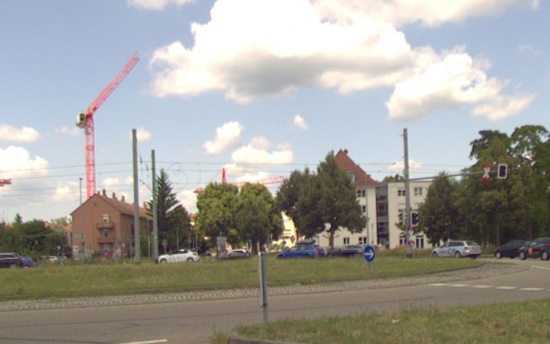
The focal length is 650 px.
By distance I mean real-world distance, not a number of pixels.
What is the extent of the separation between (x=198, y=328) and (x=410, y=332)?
403cm

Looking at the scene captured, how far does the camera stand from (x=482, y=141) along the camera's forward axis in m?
71.4

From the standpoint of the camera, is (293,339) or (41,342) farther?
(41,342)

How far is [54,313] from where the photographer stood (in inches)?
547

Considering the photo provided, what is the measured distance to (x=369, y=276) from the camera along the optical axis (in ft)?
68.4

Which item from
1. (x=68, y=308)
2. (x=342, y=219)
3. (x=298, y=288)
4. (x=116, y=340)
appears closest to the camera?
(x=116, y=340)

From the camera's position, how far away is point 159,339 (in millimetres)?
9513

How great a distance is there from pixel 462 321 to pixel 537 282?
11370 mm

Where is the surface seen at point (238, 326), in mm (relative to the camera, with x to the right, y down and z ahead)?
(-559, 2327, 9828)

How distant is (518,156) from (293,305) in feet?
195

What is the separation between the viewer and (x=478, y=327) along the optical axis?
27.5 feet

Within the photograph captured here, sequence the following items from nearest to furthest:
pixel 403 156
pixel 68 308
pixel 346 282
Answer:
pixel 68 308 < pixel 346 282 < pixel 403 156

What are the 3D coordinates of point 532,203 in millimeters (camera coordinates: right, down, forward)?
(26237, 3187, 66130)

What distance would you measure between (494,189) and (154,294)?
173 feet

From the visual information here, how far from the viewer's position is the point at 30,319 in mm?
12961

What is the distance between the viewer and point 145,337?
9.61 m

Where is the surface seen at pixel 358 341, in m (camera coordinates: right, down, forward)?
(1.00, 1.96, 7.56)

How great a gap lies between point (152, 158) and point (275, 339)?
142 ft

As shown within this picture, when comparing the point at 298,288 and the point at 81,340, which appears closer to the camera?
the point at 81,340

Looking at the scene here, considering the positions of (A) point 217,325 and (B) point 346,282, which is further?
(B) point 346,282

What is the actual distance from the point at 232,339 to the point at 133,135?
3432cm

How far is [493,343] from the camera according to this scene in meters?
6.90

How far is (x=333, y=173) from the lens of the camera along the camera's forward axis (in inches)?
3017
